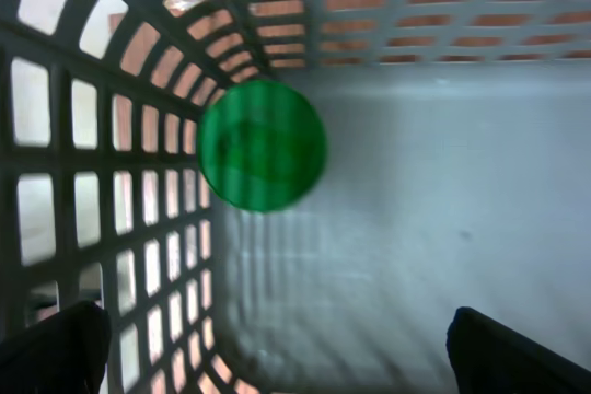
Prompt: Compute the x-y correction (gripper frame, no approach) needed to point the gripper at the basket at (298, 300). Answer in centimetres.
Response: right: 1.7 cm, down: 11.8 cm

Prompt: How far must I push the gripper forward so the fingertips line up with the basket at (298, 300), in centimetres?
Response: 13.9 cm

